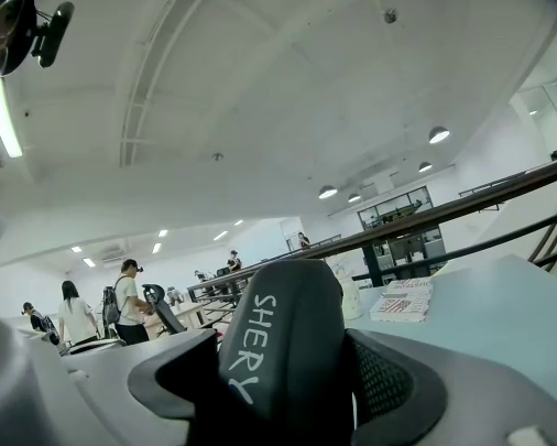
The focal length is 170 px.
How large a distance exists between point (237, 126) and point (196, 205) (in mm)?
1757

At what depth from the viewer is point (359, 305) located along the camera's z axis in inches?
19.86

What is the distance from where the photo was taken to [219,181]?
3.70m

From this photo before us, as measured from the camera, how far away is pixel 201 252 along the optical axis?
5.89 m

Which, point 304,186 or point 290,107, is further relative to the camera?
point 304,186

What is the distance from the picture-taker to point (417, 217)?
638 mm

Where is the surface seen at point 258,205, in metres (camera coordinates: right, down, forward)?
(-0.538, -0.470, 4.422)

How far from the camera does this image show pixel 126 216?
2308 millimetres

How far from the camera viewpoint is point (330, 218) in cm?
660.4

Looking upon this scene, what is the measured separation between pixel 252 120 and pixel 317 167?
2.88 meters

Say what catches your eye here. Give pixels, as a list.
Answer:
- glasses case (286, 341)

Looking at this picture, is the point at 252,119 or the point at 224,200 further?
the point at 224,200

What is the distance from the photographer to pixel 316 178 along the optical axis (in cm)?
586.3

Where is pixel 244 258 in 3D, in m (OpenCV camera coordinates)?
(-1.261, 1.302, 6.050)

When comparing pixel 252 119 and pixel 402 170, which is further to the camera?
pixel 402 170

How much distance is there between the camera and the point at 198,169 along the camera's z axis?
3.36 meters

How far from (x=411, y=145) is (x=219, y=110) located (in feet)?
19.83

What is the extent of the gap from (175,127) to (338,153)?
4.23 metres
